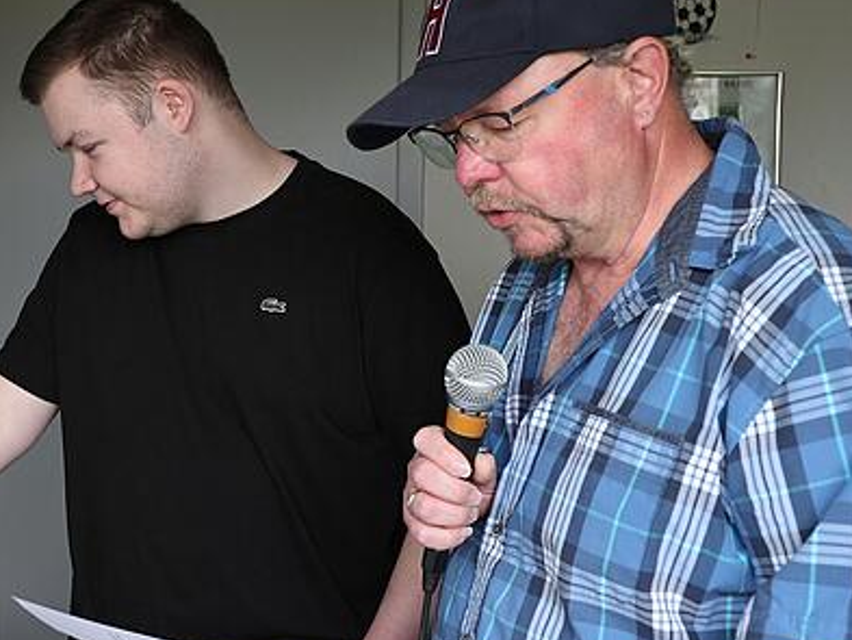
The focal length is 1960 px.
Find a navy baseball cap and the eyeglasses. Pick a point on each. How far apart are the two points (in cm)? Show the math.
Navy baseball cap: pixel (517, 20), depth ≈ 155.8 cm
Eyeglasses: pixel (484, 129), depth ≈ 159.5 cm
Offset across the image ≈ 8.4 cm
Depth offset = 159.5 - 155.8 = 3.7 cm
Distance = sqrt(offset across the image^2 + depth offset^2) = sqrt(8.4^2 + 3.7^2) = 9.2 cm
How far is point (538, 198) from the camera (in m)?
1.595
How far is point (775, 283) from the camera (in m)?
1.499
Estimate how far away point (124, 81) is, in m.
2.126
